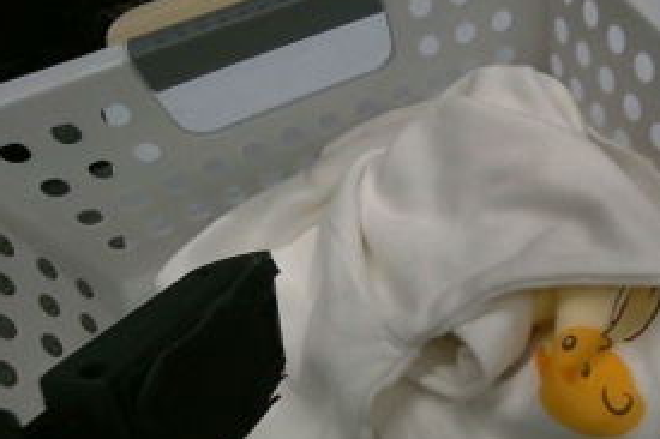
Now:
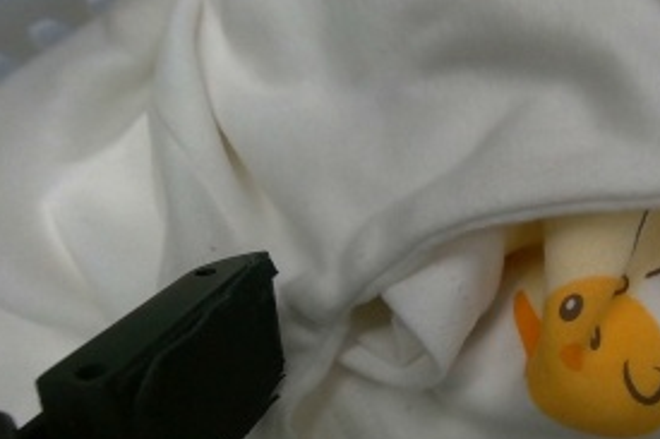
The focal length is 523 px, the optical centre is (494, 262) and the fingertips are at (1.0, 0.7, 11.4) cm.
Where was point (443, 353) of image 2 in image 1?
[488, 367]
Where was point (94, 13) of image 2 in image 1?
[299, 169]
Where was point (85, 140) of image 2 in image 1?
[273, 241]
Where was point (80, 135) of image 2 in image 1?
[272, 237]
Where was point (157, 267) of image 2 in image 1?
[308, 316]
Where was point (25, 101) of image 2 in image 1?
[247, 216]
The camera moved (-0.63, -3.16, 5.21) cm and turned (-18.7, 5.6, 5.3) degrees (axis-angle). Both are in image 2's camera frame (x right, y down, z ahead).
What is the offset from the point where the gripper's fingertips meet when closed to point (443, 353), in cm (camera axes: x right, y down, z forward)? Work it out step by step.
In image 1: (488, 367)
Lens distortion: small
Without the rotation = (488, 367) rotated by (18.7, -5.6, -5.3) degrees = (438, 197)
Disparity in y = 197 - 353 = -156 px
Pixels from centre = 197 - 262 = -65 px
Depth = (focal length * move down - pixels from centre * move ahead) / disparity = (523 * (-3.16) - (-65) * 5.21) / (-156) = (-1652.68 - (-338.65)) / (-156) = -1314.03 / (-156) = 8.4 cm
Right of the camera = (x - centre x) * depth / focal length = (443 - 494) * 8.4 / 523 = -0.8 cm
Down from the camera = (y - centre y) * depth / focal length = (353 - 262) * 8.4 / 523 = 1.5 cm
Offset = (right, down, depth) - fingertips = (-0.8, 1.5, 8.4) - (1.0, 0.7, 11.4) = (-1.8, 0.8, -3.0) cm
Between the fingers? maybe
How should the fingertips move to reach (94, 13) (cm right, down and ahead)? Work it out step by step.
In image 1: (299, 169)
Lens distortion: small
Without the rotation = (299, 169) rotated by (18.7, -5.6, -5.3) degrees = (192, -9)
Disparity in x = 192 - 94 = 98 px
Pixels from centre = 192 - 494 = -302 px
Depth = (focal length * move right - pixels from centre * move ahead) / disparity = (523 * (-0.63) - (-302) * 5.21) / 98 = (-329.49 - (-1573.42)) / 98 = 1243.93 / 98 = 12.7 cm
Right of the camera = (x - centre x) * depth / focal length = (94 - 494) * 12.7 / 523 = -9.7 cm
Down from the camera = (y - centre y) * depth / focal length = (13 - 262) * 12.7 / 523 = -6.0 cm
Offset = (right, down, depth) - fingertips = (-9.7, -6.0, 12.7) - (1.0, 0.7, 11.4) = (-10.7, -6.7, 1.3) cm
Between the fingers? no
